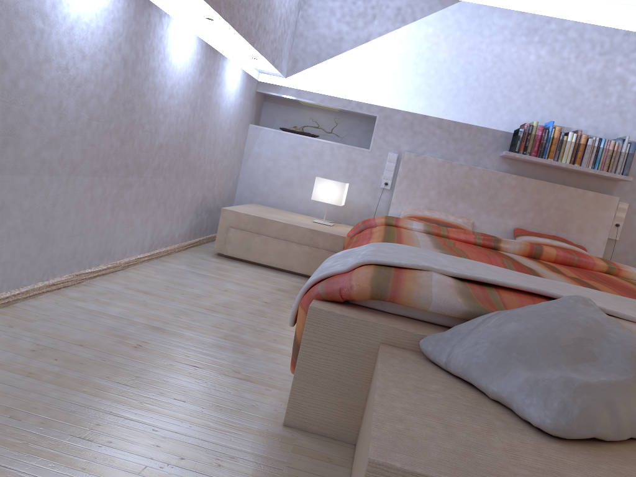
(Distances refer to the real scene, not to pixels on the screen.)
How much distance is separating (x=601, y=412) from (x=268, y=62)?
3323 mm

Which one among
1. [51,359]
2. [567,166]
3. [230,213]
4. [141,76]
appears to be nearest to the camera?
[51,359]

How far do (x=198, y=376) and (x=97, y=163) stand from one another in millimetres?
1164

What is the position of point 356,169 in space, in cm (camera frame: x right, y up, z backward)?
(31, 56, -448)

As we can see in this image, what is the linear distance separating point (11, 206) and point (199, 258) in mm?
1657

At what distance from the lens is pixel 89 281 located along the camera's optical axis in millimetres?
2529

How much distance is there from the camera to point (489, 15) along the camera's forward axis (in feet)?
13.8

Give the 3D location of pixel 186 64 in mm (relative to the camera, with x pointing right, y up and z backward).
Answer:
(-735, 975, -3083)

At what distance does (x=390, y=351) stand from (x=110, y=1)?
70.9 inches

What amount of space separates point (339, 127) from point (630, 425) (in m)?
3.86

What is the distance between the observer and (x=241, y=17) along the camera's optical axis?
3120 mm

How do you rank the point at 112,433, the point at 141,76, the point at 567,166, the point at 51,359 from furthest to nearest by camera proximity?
the point at 567,166, the point at 141,76, the point at 51,359, the point at 112,433

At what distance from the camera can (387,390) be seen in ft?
3.86

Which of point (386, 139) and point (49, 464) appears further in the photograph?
point (386, 139)

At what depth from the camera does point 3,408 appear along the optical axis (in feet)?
4.40

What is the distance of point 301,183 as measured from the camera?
14.9 feet

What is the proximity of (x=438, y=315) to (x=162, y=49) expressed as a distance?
2.00 meters

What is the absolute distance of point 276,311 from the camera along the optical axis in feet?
8.89

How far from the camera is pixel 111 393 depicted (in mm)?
1535

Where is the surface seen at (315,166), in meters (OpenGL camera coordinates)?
(-0.02, 0.59, -4.52)

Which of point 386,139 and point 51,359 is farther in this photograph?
point 386,139

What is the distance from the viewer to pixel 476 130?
4.32 metres

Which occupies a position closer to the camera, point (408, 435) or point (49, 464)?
point (408, 435)
